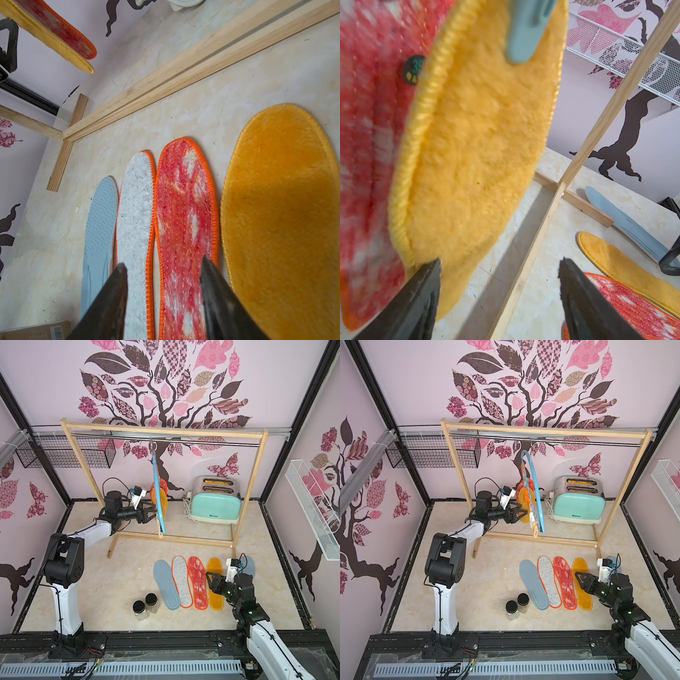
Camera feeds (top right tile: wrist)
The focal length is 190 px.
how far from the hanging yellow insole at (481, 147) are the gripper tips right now Around 5.8 centimeters to the hanging yellow insole at (481, 147).
